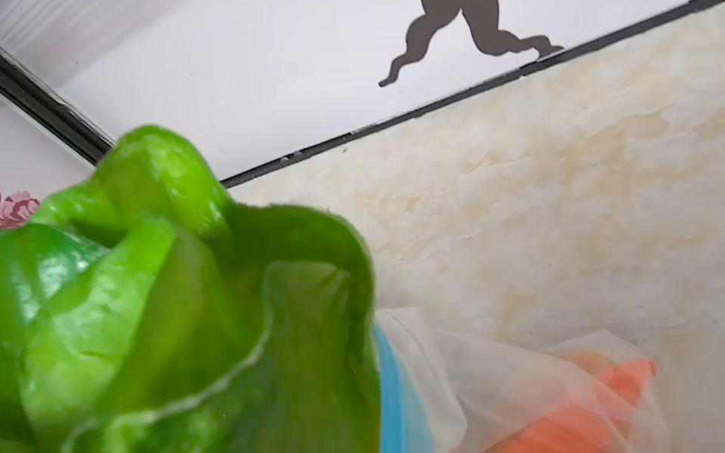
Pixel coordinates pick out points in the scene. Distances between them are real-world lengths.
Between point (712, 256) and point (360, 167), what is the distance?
0.358m

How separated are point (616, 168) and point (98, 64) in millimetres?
636

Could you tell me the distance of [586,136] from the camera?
0.422 meters

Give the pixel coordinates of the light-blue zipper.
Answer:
(387,440)

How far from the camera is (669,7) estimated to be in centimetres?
47.5

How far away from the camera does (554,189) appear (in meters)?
0.411

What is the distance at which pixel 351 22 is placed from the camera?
569 mm

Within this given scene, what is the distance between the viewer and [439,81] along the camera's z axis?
584mm

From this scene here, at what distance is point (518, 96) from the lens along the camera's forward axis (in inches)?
19.59

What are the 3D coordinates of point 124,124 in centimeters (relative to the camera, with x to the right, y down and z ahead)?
(-35.0, -13.7, 76.6)

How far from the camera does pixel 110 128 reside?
2.559 feet

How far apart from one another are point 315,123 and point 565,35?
0.305m

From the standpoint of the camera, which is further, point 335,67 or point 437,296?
point 335,67

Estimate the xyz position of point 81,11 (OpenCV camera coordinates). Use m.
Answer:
(-0.337, -0.237, 0.639)

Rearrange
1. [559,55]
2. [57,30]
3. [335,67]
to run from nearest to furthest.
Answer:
[559,55] → [335,67] → [57,30]

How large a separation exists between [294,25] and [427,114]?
17.2cm

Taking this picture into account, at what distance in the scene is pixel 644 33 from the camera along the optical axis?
449mm

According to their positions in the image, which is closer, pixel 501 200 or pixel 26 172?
pixel 501 200
